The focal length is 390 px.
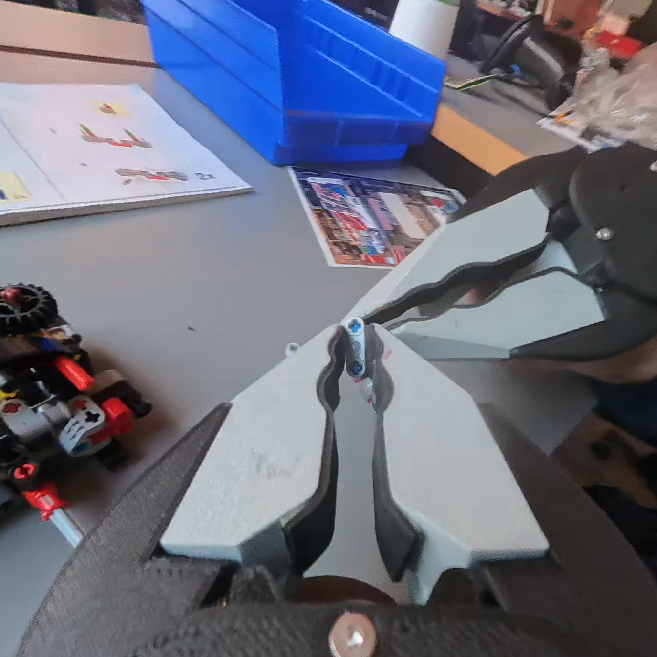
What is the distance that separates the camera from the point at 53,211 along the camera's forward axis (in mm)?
263

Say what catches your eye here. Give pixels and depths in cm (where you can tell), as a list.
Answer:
- thin light grey beam [356, 345]: 13.8 cm
- open instruction booklet [41, 150]: 31.1 cm
- blue bin [284, 63]
- colourful leaflet [375, 216]: 37.2 cm
- grey table [218, 302]: 24.2 cm

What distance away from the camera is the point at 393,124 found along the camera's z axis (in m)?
0.425

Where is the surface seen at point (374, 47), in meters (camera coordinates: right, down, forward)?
(0.060, -0.328, 0.497)

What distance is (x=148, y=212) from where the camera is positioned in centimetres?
29.4

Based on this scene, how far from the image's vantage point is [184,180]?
33.0cm

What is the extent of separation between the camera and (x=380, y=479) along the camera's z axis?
73mm

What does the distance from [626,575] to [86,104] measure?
474 mm

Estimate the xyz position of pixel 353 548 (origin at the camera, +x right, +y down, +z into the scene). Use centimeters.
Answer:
(1.1, 9.1, 15.2)

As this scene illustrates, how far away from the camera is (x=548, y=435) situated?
0.220 m

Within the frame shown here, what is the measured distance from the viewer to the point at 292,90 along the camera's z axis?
1.924ft

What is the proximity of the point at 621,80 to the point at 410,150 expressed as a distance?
13.64 inches

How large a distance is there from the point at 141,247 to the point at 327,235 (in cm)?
13.4

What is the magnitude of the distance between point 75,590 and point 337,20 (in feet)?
2.078

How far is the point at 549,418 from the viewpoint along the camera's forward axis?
23.0cm
